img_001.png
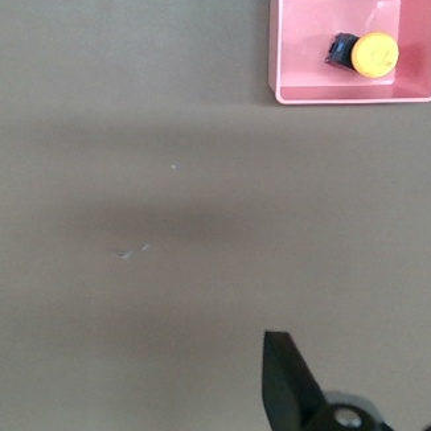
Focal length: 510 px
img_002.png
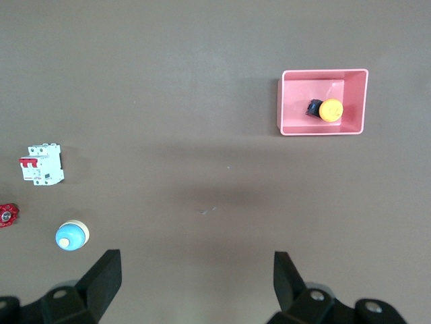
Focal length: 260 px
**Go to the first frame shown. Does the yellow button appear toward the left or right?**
right

